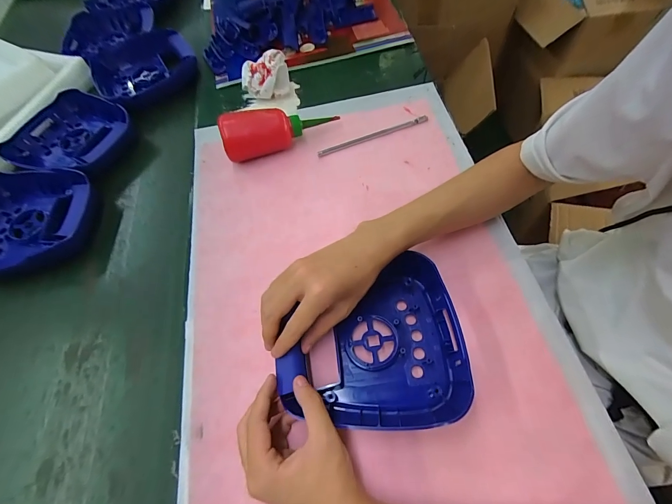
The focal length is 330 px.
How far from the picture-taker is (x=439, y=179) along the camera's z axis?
456mm

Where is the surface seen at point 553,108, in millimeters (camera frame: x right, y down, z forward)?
(785, -516, 1175)

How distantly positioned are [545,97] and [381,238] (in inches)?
48.72

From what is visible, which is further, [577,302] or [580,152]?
[577,302]

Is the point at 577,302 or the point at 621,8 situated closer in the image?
the point at 577,302

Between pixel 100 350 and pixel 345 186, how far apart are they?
36.4 cm

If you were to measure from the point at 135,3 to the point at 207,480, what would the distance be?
893 millimetres

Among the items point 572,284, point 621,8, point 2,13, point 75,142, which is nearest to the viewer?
point 572,284

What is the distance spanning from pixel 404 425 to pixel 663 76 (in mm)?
338

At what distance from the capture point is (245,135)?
0.454m

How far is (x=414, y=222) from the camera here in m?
0.336

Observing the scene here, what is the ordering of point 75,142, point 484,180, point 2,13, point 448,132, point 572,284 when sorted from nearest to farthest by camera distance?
point 484,180, point 572,284, point 448,132, point 75,142, point 2,13

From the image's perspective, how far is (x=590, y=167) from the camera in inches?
12.26

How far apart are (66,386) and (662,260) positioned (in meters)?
0.632

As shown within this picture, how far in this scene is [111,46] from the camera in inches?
25.87

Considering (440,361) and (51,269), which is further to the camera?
(51,269)

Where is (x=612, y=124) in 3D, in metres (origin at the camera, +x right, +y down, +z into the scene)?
(0.237, -0.110, 0.280)

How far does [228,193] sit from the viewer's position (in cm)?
46.4

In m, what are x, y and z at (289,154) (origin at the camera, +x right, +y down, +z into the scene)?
(-0.070, -0.146, 0.489)

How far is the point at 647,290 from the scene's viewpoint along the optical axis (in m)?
0.354

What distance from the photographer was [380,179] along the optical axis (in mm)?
461

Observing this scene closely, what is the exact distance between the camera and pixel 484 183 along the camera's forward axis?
14.22 inches

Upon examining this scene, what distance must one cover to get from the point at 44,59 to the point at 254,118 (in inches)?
17.45
